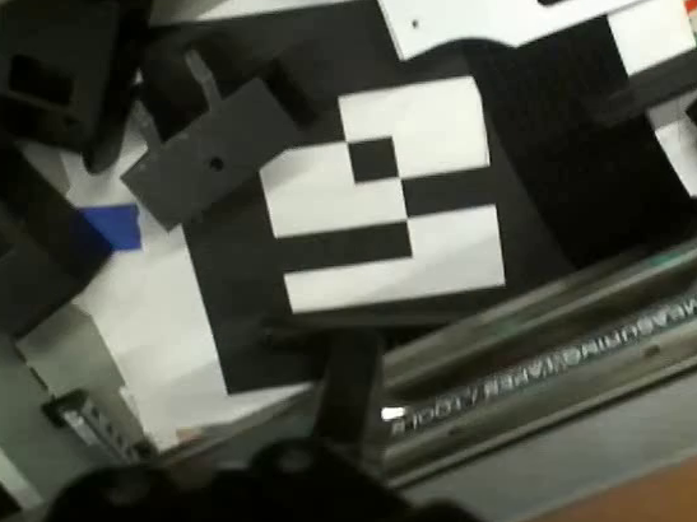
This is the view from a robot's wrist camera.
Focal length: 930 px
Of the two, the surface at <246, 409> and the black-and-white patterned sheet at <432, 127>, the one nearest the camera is the black-and-white patterned sheet at <432, 127>.
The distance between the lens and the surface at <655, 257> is 342 millimeters.
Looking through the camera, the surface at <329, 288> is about 446 millimeters away.
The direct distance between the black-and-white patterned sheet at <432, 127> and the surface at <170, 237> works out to 131 millimeters.
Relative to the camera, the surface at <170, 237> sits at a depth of 442 millimeters.
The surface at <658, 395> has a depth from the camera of 281 millimeters.
